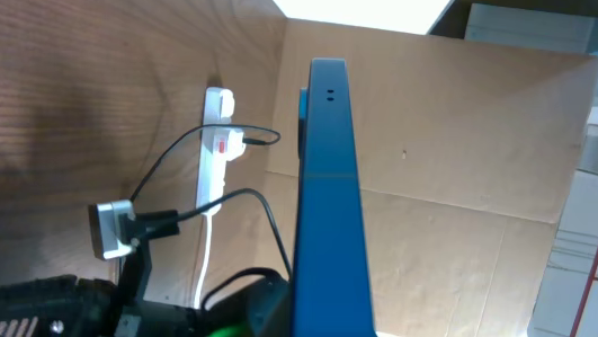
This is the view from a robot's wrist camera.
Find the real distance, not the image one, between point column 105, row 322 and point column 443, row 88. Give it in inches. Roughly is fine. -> 35in
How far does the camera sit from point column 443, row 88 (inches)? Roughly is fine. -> 36in
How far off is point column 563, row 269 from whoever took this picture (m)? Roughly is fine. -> 3.02m
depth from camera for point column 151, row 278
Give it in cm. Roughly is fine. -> 51cm
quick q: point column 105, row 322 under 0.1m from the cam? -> No
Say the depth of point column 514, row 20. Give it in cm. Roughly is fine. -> 243cm
